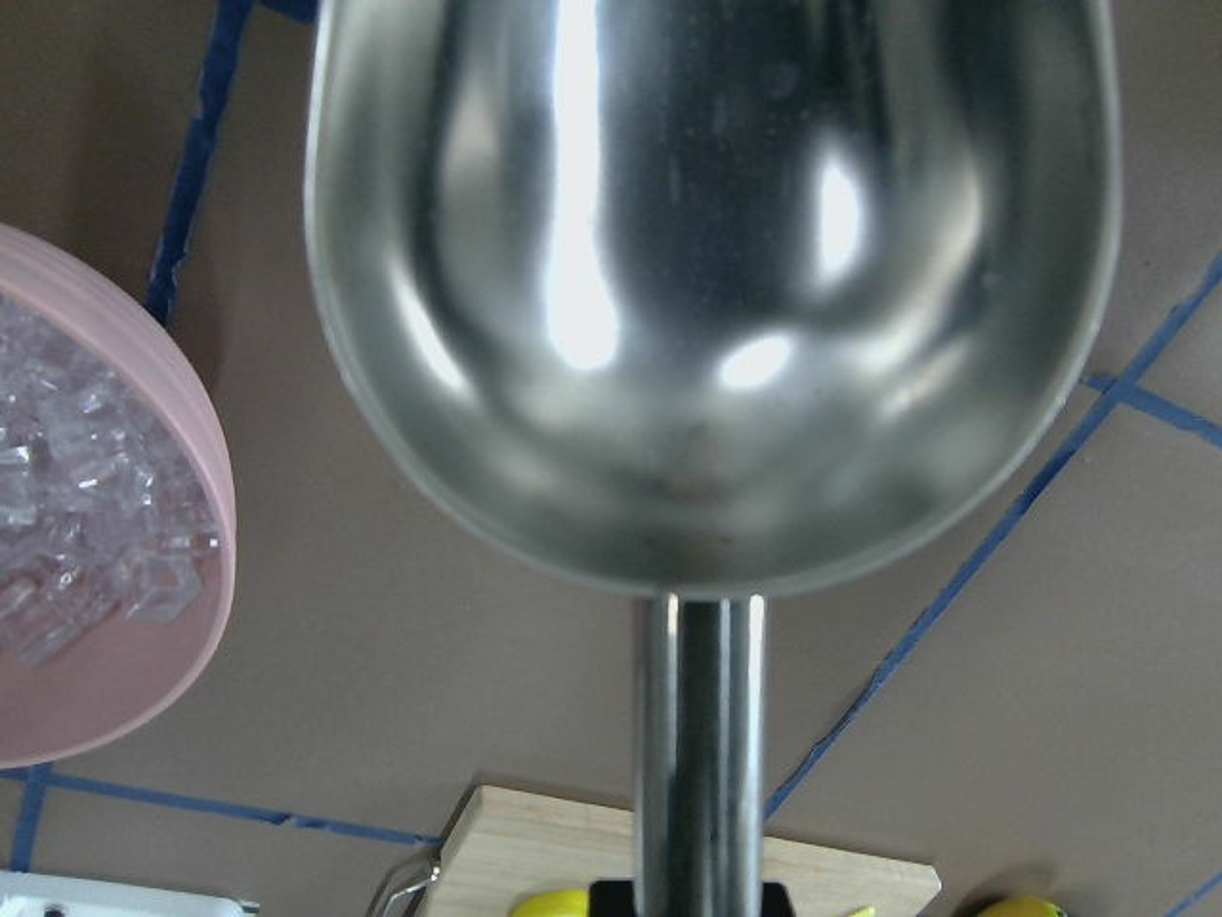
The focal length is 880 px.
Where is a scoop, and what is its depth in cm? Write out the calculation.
Location: (711, 295)
Opposite edges: (325, 325), (1096, 325)
Size in the image = 1096 - 325 = 771 px
Real size: about 11.8 cm
Depth = focal length * real size / size in the image = 880 * 11.8 / 771 = 13.5 cm
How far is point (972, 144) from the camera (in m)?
0.136
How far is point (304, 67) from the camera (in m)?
0.291
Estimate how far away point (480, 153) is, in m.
0.134
